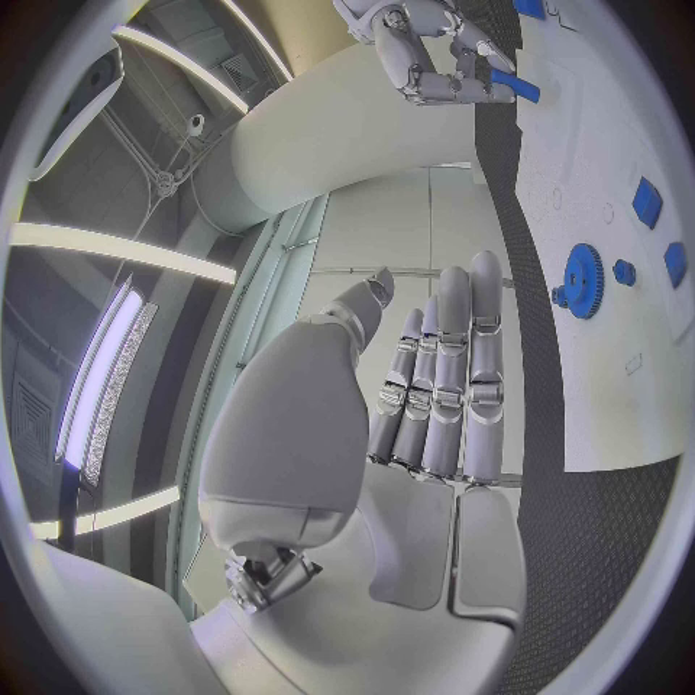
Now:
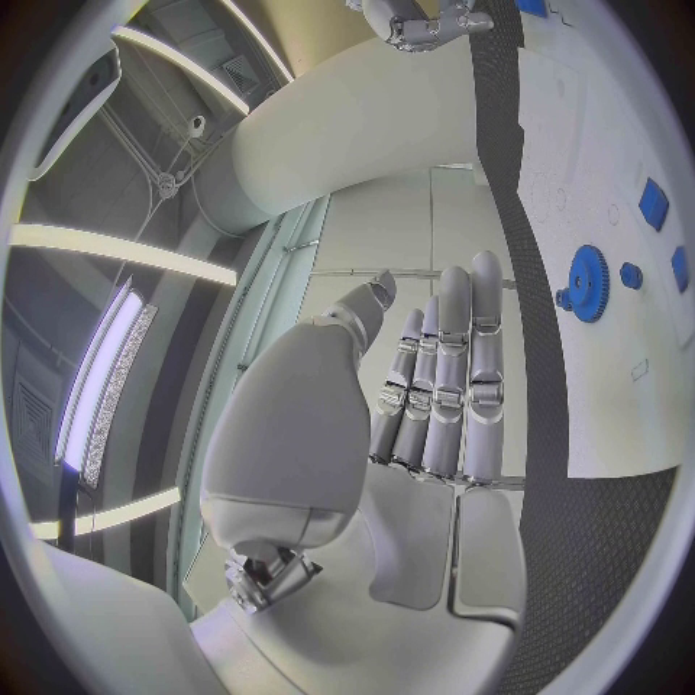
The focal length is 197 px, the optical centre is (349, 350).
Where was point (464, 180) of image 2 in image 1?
[462, 179]
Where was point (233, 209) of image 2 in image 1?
[232, 207]
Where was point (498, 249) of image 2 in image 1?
[497, 248]
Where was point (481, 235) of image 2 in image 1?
[479, 234]
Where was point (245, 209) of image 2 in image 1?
[244, 207]
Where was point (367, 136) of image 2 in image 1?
[366, 135]
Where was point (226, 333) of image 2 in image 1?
[225, 332]
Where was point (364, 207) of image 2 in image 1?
[363, 206]
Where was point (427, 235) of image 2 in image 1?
[426, 233]
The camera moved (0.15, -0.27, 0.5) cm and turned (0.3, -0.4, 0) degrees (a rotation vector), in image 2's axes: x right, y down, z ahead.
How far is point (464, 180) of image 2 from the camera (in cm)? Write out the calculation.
Match in image 1: (462, 179)
Lens distortion: too large to triangulate
Depth ≈ 125.4 cm
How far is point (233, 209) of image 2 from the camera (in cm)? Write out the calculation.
Match in image 1: (232, 207)
Lens distortion: too large to triangulate
Depth ≈ 146.2 cm
